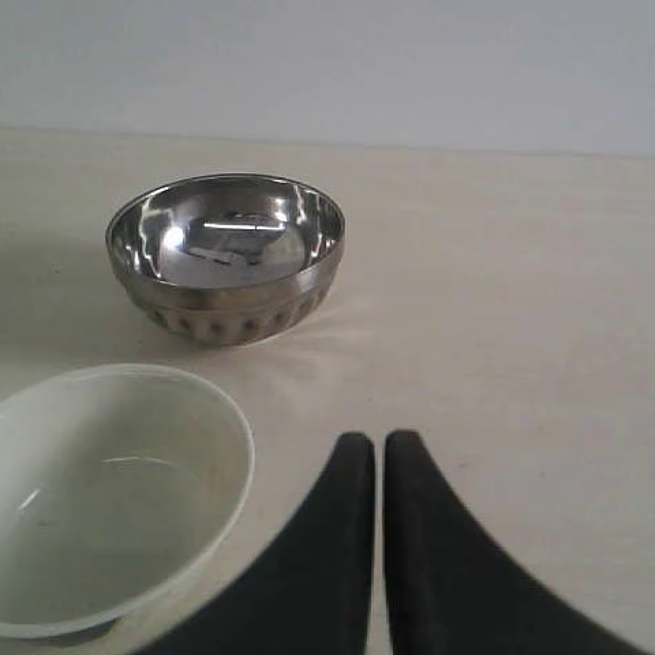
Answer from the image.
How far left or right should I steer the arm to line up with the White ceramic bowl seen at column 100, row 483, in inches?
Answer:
5.1 inches left
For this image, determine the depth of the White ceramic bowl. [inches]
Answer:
12.3 inches
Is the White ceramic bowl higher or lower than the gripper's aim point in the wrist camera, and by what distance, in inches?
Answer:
4.6 inches down
